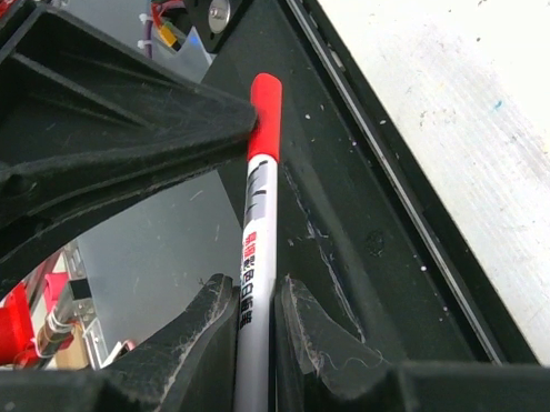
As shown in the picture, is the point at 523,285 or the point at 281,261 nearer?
the point at 523,285

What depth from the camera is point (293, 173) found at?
13.53 inches

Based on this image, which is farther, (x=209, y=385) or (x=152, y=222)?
(x=152, y=222)

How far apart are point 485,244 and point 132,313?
44.4 cm

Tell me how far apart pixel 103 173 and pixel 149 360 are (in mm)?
85

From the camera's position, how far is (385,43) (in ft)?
0.925

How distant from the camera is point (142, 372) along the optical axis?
72 mm

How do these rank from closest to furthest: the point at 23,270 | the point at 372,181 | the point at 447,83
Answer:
1. the point at 23,270
2. the point at 447,83
3. the point at 372,181

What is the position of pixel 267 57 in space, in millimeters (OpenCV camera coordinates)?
(-6, -109, 359)

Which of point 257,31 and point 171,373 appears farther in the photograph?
point 257,31

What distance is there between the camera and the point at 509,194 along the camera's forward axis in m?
0.231

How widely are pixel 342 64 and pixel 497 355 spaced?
19.0cm

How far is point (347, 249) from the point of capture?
31.0 centimetres

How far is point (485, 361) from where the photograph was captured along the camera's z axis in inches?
9.65

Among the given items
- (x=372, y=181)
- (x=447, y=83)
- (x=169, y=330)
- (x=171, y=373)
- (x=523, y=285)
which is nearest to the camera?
(x=171, y=373)

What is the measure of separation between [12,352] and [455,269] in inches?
32.99

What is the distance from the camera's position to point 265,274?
0.433 feet

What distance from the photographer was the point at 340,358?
3.17 inches

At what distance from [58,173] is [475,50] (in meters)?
0.202

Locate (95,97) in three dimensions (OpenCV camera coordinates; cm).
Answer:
(-5.8, -3.5, 15.4)

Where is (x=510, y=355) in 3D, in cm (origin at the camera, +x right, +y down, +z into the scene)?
(11.6, 7.4, 23.5)

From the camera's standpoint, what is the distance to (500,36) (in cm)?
23.1

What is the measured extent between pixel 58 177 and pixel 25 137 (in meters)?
0.022
